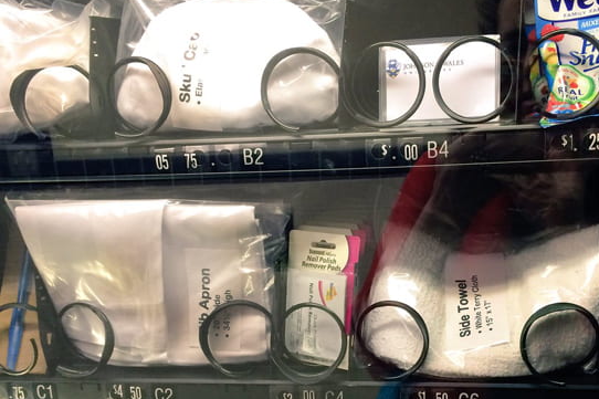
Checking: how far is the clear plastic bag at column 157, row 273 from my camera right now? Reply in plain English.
That's 99.8 centimetres.
